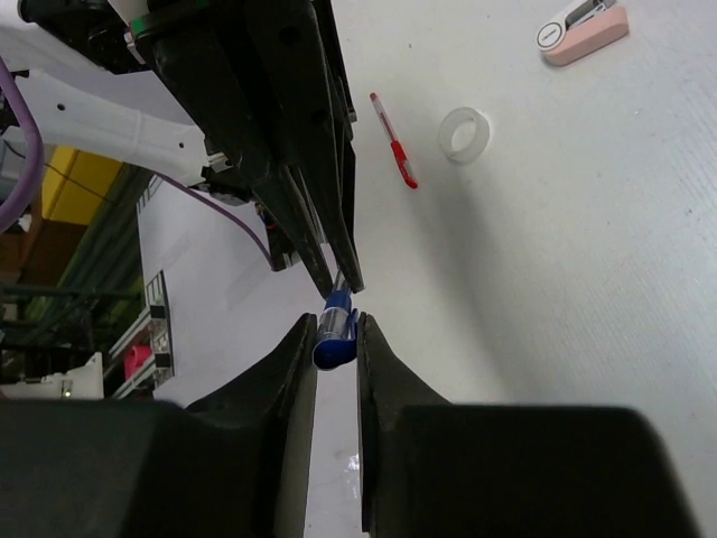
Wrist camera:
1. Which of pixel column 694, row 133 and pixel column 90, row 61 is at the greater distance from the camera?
pixel column 694, row 133
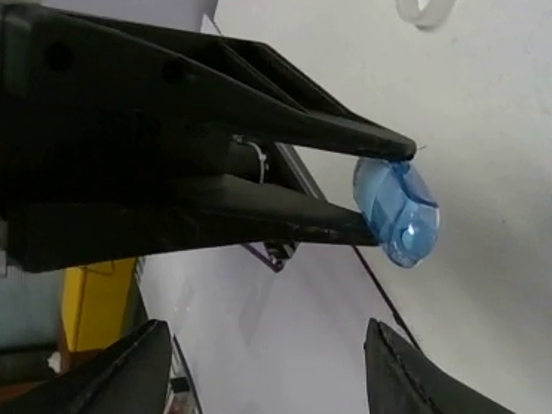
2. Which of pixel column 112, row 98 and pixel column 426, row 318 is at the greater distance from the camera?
pixel column 426, row 318
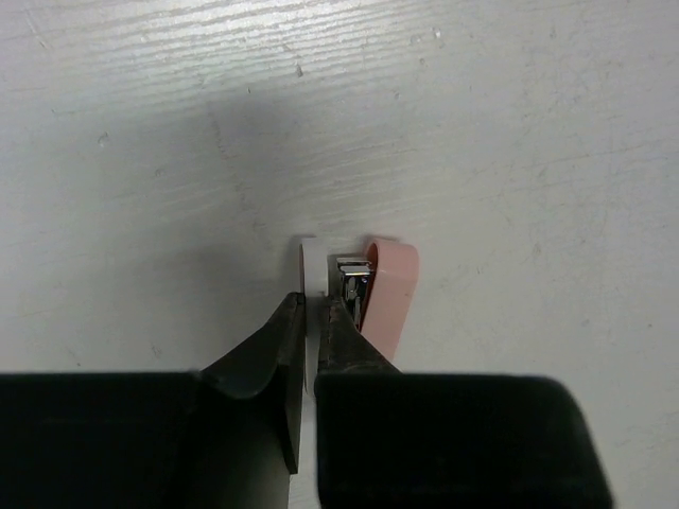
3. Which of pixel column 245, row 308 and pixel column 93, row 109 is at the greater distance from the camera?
pixel column 245, row 308
